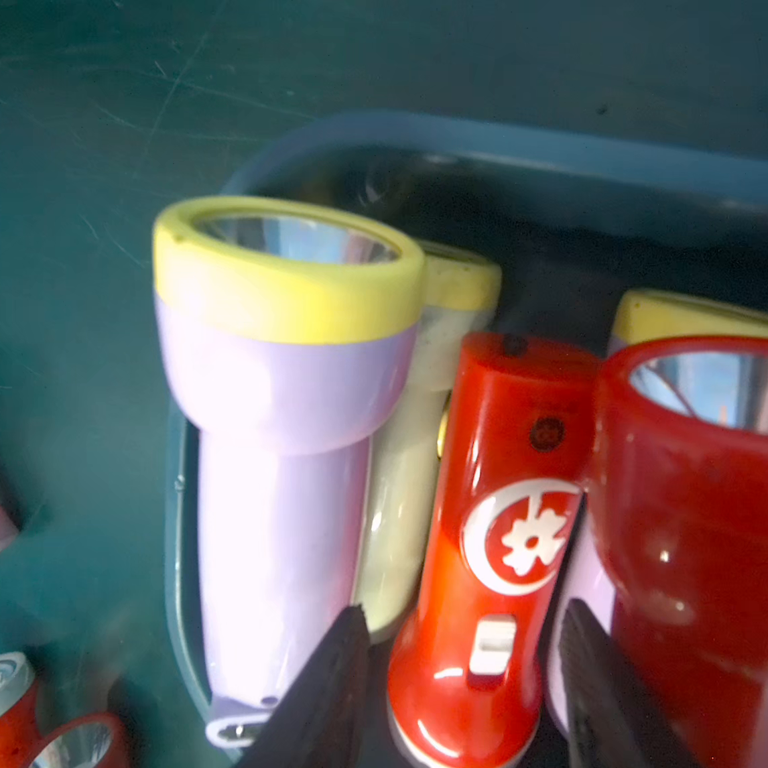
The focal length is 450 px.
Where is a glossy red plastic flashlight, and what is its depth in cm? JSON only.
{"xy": [467, 685], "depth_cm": 11.0}
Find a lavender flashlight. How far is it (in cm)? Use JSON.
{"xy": [288, 286], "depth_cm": 7.2}
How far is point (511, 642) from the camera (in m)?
0.11
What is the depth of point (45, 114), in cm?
19.1
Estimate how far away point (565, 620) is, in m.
0.10
